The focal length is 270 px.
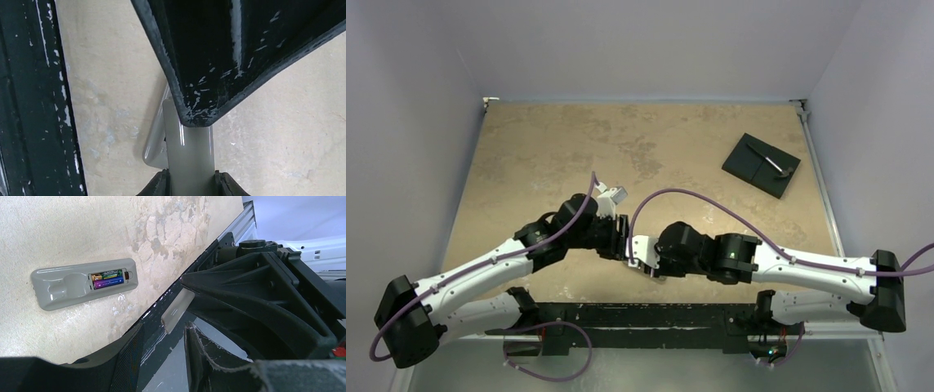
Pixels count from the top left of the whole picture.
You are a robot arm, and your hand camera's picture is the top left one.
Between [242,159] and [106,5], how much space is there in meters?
0.209

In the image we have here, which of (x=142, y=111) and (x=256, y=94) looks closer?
(x=142, y=111)

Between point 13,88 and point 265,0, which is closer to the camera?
point 265,0

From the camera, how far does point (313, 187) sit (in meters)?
0.319

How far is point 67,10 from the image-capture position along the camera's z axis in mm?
259

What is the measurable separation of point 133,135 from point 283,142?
0.566 ft

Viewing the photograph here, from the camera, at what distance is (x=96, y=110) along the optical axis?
266mm

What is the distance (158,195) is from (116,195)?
0.627 feet

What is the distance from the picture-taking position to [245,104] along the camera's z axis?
0.297 m

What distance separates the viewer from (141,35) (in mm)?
272

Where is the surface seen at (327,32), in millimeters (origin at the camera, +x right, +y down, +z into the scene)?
(40, -17, 69)

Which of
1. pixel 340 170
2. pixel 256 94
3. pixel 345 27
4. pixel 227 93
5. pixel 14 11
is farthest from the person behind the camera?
pixel 340 170

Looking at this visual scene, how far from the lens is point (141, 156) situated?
27.5 centimetres

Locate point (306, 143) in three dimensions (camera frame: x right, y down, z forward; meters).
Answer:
(0.163, 0.056, 0.315)

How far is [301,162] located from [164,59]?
29.2 cm

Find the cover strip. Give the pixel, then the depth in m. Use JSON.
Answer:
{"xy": [189, 156], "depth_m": 0.134}

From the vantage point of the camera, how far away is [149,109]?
276mm

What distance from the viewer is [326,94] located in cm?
31.9
